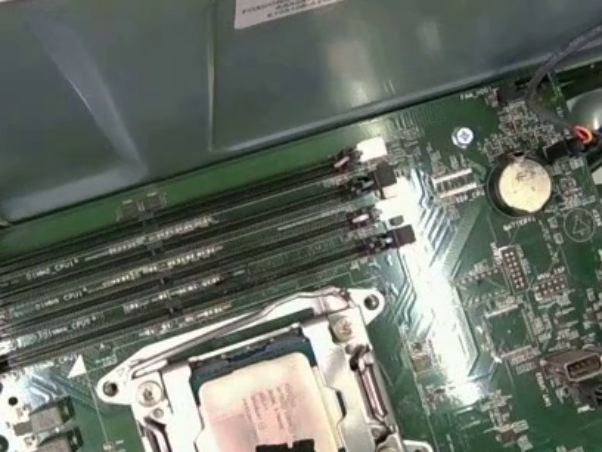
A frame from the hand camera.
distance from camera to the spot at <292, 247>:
8.0 inches
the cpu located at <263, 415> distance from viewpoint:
7.5 inches
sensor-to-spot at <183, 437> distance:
7.4 inches
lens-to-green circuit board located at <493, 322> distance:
8.5 inches
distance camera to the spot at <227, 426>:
7.4 inches
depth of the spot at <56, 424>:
7.1 inches
